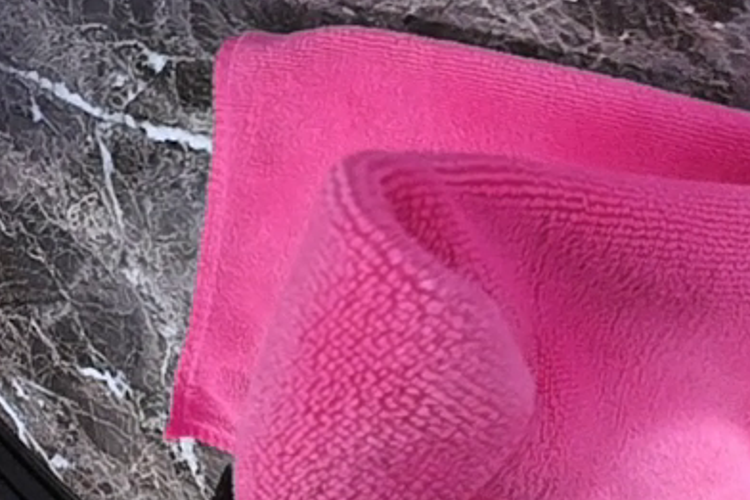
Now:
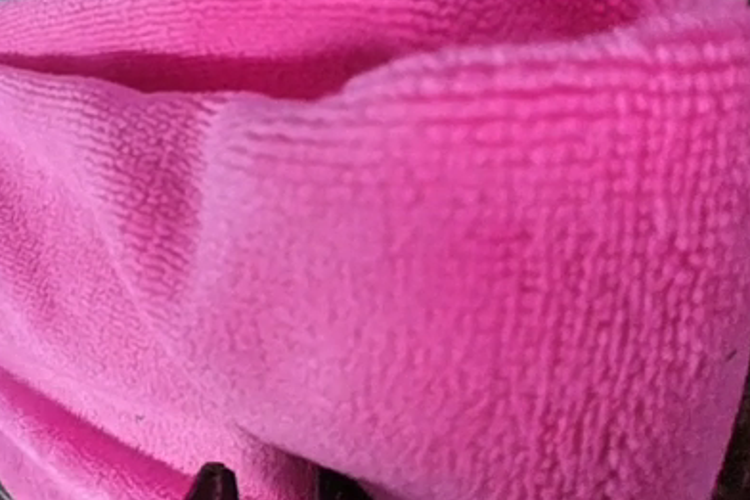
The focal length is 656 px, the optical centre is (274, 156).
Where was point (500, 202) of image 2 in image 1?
out of view
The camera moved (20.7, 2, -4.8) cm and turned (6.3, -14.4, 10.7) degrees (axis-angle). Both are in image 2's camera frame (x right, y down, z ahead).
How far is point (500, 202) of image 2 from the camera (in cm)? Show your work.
Same point in image 1: out of view, so can't triangulate
Depth by eye ~ 6.2 cm
